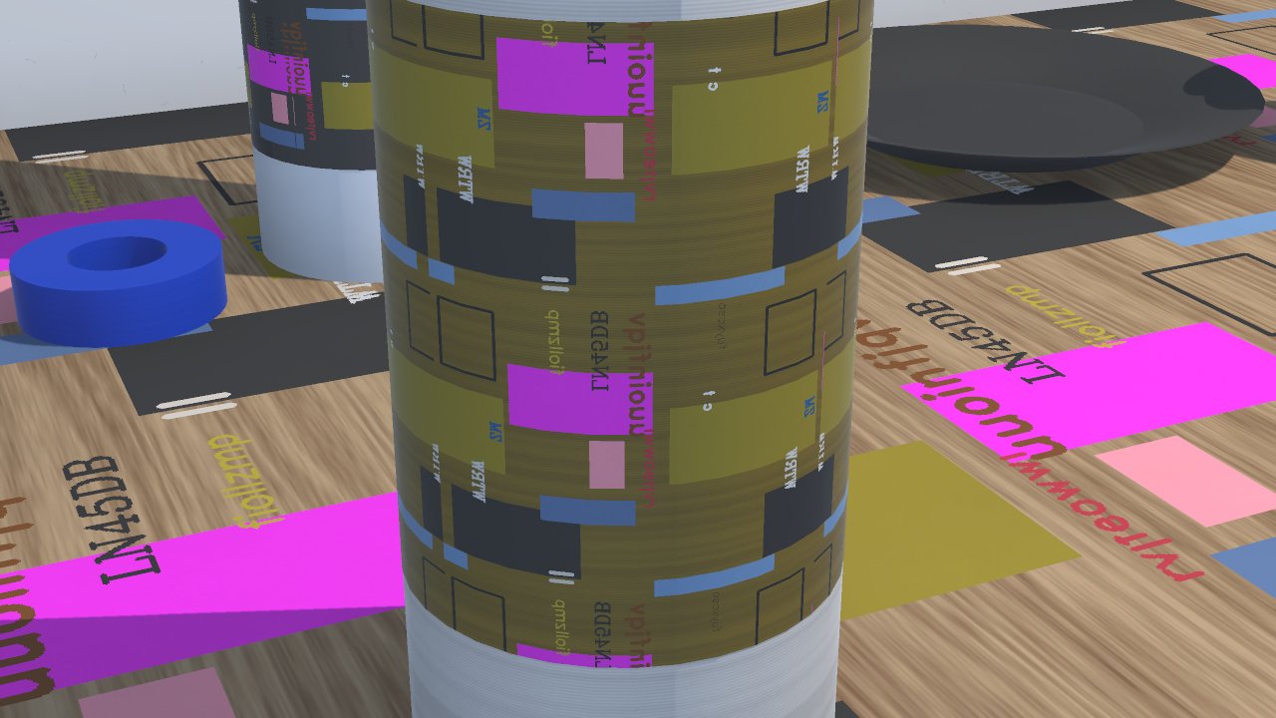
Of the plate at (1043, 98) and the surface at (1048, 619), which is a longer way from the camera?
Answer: the plate at (1043, 98)
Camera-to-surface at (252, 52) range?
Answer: 57.5 centimetres
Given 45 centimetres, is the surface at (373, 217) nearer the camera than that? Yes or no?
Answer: no
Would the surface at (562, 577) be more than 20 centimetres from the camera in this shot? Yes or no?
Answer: yes
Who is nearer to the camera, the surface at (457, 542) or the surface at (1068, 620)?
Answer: the surface at (457, 542)
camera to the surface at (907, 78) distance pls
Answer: 81.5 centimetres
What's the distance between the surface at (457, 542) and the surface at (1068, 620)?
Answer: 15.8 centimetres
